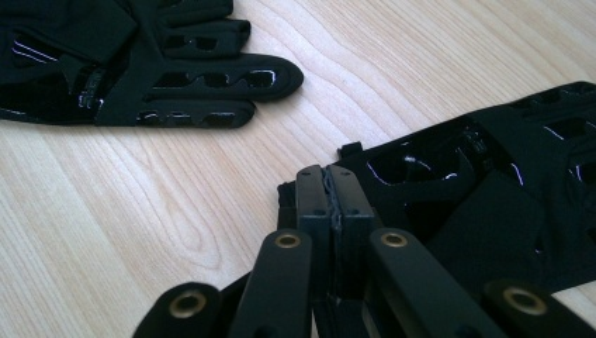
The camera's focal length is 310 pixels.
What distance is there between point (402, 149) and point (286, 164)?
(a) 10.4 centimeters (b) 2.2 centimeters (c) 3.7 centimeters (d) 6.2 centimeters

d

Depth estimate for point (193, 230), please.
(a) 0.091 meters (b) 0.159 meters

b

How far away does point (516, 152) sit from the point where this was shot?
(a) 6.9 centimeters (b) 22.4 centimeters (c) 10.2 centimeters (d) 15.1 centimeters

d

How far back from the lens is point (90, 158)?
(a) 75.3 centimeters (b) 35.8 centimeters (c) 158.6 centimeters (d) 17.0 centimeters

d

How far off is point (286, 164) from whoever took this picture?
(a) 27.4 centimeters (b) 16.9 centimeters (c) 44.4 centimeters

b

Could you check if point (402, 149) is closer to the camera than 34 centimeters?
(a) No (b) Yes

b

